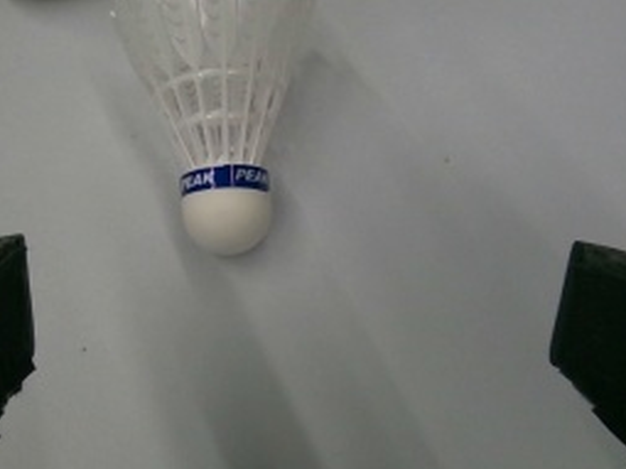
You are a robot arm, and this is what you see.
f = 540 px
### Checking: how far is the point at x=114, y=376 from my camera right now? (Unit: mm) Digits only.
147

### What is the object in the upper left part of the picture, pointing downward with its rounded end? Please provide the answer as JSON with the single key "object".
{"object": "shuttlecock"}

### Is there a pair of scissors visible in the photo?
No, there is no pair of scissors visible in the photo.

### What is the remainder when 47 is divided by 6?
The remainder when 47 is divided by 6 is 5.

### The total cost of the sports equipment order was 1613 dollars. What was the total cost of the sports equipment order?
The total cost of the sports equipment order was 1613 dollars.

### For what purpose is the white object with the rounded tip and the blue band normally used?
It is normally used for playing badminton.

